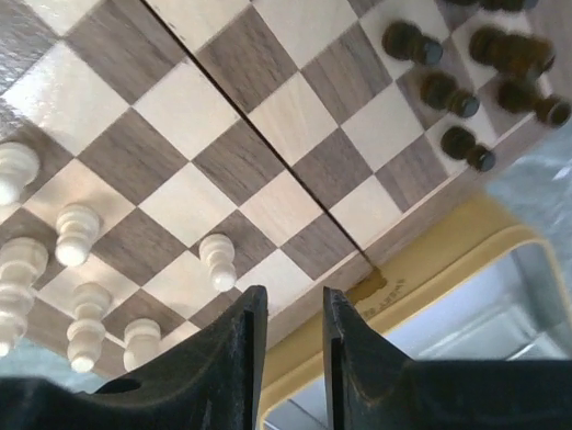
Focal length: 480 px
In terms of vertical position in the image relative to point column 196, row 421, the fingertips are further up.
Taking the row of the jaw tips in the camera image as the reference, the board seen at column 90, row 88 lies above it.
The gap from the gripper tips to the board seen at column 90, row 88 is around 10.6 cm.
